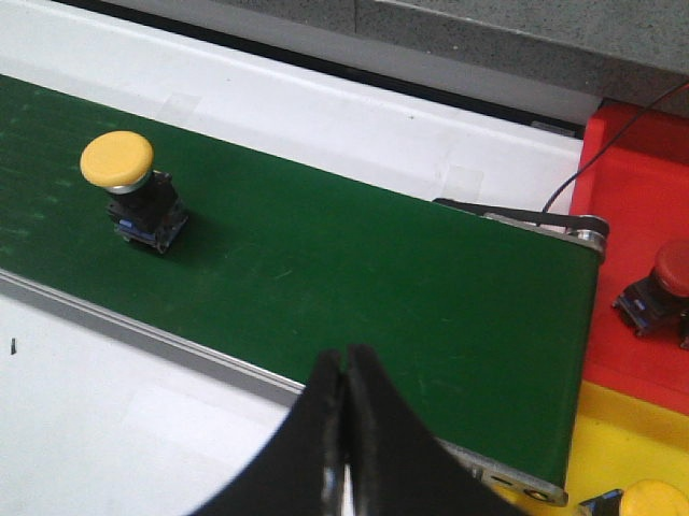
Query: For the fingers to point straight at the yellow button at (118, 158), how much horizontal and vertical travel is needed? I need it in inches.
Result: left: 4.8, up: 0.6
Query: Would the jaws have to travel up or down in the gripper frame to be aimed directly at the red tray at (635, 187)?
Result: down
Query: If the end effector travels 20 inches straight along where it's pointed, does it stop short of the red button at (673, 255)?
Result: No.
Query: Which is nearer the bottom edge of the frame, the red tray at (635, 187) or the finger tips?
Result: The finger tips.
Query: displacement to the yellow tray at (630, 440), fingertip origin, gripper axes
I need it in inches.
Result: right: 7.1, down: 6.5, forward: 7.1
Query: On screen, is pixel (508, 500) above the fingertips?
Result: No.
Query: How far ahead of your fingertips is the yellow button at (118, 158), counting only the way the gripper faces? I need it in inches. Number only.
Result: 7.2
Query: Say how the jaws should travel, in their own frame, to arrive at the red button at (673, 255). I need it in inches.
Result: right: 7.8, down: 1.9, forward: 8.1
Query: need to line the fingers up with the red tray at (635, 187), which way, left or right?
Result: right
